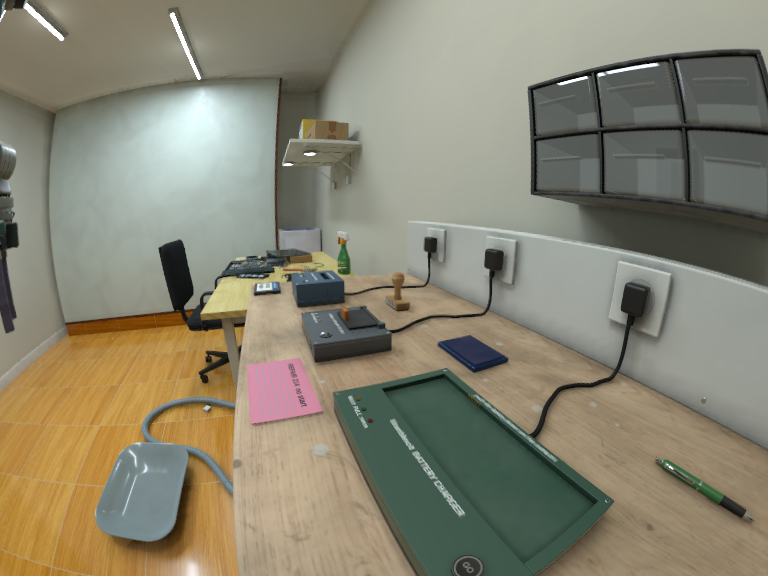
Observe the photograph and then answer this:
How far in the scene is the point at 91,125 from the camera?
1.640 metres

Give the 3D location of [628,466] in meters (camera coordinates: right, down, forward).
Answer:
(0.222, 0.162, 0.167)

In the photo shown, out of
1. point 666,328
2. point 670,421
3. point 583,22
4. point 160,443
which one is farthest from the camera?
point 160,443

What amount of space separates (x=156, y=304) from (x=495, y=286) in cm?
323.5

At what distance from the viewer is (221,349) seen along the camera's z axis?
219.9 cm

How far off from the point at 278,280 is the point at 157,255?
6.699 ft

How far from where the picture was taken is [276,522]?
15.0 cm

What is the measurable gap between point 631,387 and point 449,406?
10.67 inches

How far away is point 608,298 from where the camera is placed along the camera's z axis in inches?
13.30

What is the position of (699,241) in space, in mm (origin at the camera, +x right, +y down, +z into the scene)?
(494, -73, 267)

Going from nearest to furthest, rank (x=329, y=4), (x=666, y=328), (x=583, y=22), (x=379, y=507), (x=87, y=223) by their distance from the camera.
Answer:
(x=379, y=507)
(x=666, y=328)
(x=583, y=22)
(x=329, y=4)
(x=87, y=223)

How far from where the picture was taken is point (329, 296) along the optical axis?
0.620 metres

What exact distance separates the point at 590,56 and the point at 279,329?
2.692 feet

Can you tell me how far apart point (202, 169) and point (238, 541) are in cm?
313.1

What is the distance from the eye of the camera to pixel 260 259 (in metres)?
1.940

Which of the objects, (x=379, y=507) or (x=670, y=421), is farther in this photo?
(x=670, y=421)

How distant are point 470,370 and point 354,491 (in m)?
0.229

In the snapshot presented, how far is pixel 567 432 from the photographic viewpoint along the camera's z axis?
23.2 centimetres

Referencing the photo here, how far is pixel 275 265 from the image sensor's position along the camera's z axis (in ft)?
5.877

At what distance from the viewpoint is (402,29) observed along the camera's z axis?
1021 mm

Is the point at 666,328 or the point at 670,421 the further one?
the point at 666,328

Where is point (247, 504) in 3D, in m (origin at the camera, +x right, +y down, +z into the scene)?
(-0.101, 0.160, 0.161)
